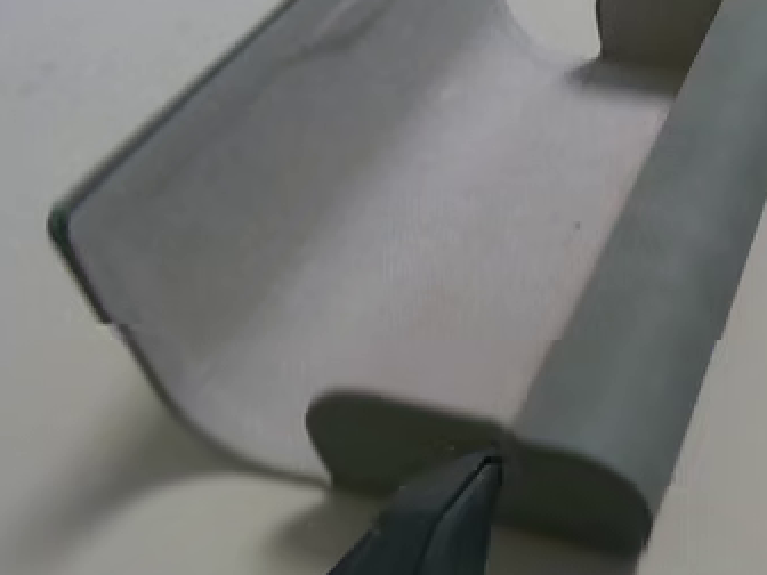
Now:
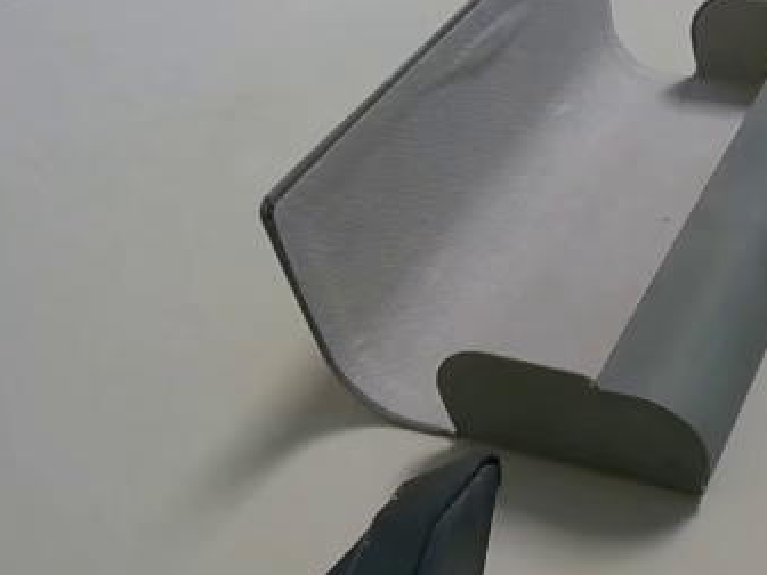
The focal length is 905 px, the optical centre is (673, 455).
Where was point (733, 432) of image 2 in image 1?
[674, 479]
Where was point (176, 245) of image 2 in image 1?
out of view
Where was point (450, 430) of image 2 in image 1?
[325, 480]
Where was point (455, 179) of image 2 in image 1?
[321, 176]
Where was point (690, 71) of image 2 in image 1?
[594, 52]
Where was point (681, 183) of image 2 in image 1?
[591, 182]
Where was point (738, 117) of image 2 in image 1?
[658, 107]
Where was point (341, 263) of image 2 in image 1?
[172, 285]
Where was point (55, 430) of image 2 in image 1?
out of view
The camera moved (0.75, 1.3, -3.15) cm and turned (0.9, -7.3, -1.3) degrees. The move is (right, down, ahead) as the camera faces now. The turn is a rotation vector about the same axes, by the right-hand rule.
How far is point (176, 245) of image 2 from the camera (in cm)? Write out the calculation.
Match in image 1: out of view, so can't triangulate
Estimated depth ≈ 26.0 cm
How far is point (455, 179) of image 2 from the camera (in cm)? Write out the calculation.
Match in image 1: (321, 176)
Lens distortion: small
With the camera's turn undone = (321, 176) rotated by (-0.9, 7.3, 1.3) degrees = (455, 196)
Shift in y = 196 - 179 = 17 px
Pixels from centre = 196 - 455 = -259 px
Depth = (focal length × move down - pixels from centre × move ahead) / shift = (905 × 1.3 - (-259) × (-3.15)) / 17 = (1176.5 - 815.85) / 17 = 360.65 / 17 = 21.2 cm
